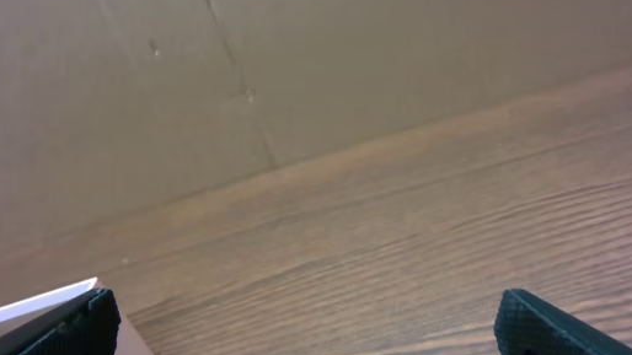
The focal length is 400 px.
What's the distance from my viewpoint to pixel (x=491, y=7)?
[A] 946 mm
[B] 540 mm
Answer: [B]
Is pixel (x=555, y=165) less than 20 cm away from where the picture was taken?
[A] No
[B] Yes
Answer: [A]
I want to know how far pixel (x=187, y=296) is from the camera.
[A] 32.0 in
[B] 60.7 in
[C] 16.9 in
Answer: [C]
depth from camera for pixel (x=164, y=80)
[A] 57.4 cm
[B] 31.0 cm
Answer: [A]
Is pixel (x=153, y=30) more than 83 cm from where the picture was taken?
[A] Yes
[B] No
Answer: [B]
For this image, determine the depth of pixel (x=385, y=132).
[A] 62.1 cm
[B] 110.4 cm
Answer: [A]
